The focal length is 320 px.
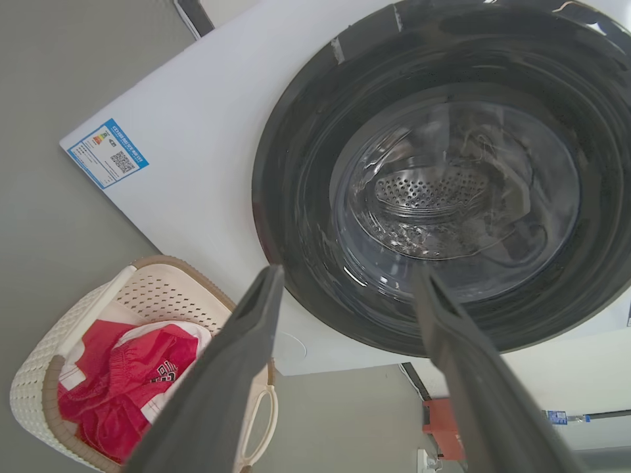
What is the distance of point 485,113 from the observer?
33.0 cm

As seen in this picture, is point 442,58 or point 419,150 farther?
point 419,150

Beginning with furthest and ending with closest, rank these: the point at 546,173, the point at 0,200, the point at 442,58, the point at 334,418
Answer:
the point at 334,418 > the point at 0,200 > the point at 546,173 > the point at 442,58

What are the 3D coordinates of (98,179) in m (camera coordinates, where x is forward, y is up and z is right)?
(0.501, 0.085, -0.321)

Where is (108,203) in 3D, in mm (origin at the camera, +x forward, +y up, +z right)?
(532, 53, -325)

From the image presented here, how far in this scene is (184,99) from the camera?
0.389 m

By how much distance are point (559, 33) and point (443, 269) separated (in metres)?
0.332

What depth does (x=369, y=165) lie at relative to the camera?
408mm

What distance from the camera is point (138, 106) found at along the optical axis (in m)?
0.410

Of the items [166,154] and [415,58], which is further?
[166,154]

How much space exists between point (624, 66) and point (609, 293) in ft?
0.917

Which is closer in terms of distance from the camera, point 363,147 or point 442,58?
point 442,58

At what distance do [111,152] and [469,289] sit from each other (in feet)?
1.813

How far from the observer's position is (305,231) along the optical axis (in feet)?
1.481

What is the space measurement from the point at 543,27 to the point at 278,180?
1.020 feet

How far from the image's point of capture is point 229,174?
1.433 feet

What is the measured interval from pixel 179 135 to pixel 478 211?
0.410 meters

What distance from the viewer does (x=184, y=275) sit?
18.33 inches

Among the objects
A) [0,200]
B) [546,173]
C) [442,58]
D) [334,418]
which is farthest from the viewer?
[334,418]

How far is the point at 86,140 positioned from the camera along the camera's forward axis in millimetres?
461

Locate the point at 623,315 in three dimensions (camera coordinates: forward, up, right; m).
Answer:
(0.429, -0.121, 0.463)

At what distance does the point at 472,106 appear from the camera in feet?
1.072

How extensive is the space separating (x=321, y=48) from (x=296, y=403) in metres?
0.758
